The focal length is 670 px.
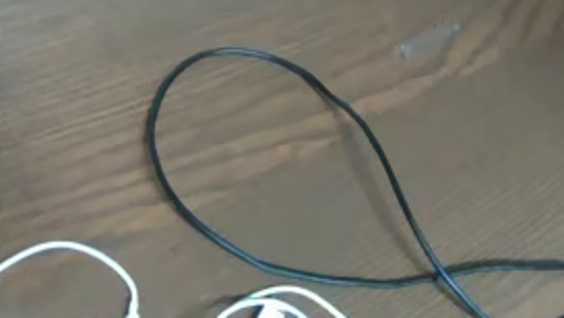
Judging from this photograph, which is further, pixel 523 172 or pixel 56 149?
pixel 523 172

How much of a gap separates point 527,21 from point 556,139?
130 millimetres

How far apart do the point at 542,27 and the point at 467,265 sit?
0.919ft

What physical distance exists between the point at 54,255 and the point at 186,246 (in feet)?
0.273

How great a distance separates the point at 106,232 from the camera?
415mm

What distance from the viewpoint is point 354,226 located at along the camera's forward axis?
482 mm

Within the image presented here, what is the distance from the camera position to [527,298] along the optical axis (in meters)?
0.508

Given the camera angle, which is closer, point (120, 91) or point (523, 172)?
point (120, 91)

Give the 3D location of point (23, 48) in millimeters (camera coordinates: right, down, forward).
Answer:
(-183, -78, 454)

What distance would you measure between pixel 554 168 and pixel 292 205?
0.240 m

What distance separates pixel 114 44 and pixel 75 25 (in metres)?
0.032

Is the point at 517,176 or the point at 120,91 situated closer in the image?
the point at 120,91

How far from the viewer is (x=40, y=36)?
0.463 metres

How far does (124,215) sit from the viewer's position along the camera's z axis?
0.425m

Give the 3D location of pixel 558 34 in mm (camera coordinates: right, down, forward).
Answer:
(261, -120, 666)

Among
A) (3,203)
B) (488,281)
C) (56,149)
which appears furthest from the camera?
(488,281)

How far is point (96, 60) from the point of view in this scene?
0.469m

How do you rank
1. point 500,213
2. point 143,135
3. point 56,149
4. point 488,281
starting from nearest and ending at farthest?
point 56,149
point 143,135
point 488,281
point 500,213

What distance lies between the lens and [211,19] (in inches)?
20.64

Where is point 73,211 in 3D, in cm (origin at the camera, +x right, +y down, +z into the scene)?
(-13.1, 3.3, 41.3)

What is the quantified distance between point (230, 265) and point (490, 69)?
31.3 centimetres

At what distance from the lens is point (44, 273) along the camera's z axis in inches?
15.34

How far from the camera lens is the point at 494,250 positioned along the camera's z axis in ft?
1.696
